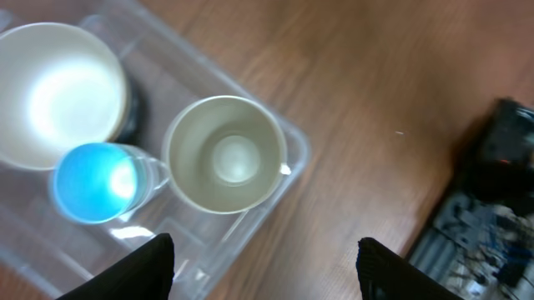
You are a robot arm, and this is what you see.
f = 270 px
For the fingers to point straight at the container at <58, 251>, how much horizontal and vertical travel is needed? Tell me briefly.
About 298 mm to the left and 224 mm down.
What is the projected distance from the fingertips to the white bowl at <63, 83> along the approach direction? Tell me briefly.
Looks like 277 mm.
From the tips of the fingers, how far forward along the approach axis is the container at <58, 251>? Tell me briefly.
208 mm forward.
